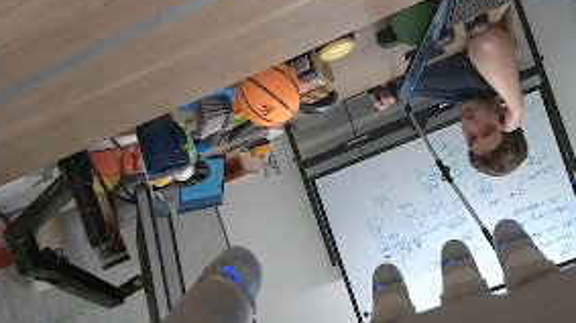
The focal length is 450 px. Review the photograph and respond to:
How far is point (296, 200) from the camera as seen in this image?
2502mm

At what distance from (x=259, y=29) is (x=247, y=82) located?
22.3cm

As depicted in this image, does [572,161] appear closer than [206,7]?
No

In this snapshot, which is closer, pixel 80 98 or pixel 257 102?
pixel 80 98

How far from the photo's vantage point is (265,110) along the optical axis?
810 mm

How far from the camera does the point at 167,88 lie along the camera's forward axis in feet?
2.195

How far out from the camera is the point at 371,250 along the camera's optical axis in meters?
2.129

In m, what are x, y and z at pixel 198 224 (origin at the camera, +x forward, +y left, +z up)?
(2.428, 0.438, -0.303)

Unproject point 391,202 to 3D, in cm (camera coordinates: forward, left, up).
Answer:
(209.8, -50.4, -18.0)

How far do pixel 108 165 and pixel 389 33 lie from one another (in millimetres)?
671

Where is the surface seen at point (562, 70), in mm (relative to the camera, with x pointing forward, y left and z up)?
(2047, -1358, 419)

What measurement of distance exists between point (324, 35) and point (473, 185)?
62.25 inches

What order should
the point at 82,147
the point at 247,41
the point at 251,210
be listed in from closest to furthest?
the point at 247,41, the point at 82,147, the point at 251,210

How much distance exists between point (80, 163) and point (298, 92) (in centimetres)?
41.3

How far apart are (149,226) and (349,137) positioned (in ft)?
5.008

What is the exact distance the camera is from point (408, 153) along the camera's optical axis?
207.7cm

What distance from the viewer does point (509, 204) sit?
1.954 meters

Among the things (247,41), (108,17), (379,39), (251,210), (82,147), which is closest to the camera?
(108,17)

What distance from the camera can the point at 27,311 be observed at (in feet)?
4.463

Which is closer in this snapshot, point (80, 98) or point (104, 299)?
point (80, 98)

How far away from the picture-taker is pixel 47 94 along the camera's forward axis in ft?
1.867

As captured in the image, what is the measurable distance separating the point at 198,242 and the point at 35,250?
1.327 metres

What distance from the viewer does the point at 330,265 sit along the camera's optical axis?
243.3 cm
